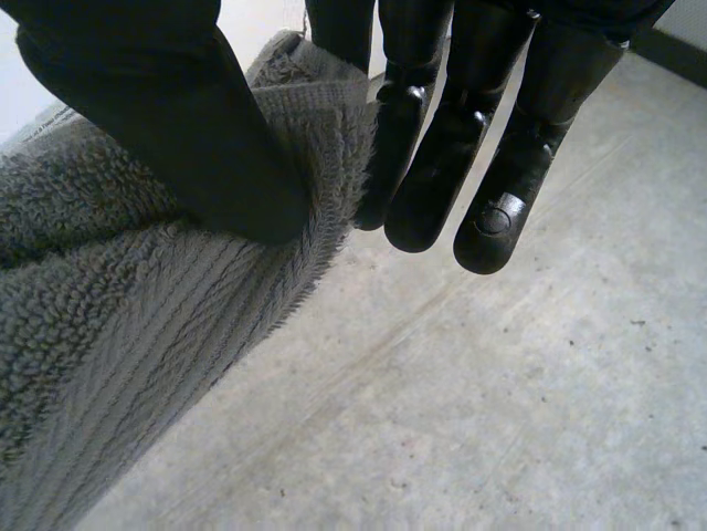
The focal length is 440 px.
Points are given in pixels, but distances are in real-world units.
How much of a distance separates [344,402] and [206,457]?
0.23 metres

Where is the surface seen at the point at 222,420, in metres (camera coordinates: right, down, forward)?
(-0.209, 0.262, 0.715)

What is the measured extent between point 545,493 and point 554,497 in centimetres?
1.3

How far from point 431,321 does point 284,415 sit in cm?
30.2

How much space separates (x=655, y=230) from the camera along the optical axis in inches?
34.16

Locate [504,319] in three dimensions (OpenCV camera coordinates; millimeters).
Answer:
(280, 104, 787)

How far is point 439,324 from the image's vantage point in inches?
30.94

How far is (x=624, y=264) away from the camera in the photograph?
0.83 meters

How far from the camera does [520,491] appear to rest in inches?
25.48

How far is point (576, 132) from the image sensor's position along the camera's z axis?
1.01 m

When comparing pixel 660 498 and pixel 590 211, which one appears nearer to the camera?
pixel 660 498

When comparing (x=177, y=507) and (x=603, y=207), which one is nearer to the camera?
(x=177, y=507)

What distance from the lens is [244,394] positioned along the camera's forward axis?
2.417 ft

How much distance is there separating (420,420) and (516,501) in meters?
0.18

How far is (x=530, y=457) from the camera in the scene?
67.1cm

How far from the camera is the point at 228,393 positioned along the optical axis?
73.8 centimetres

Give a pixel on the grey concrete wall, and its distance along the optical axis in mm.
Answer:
[497, 420], 700 mm
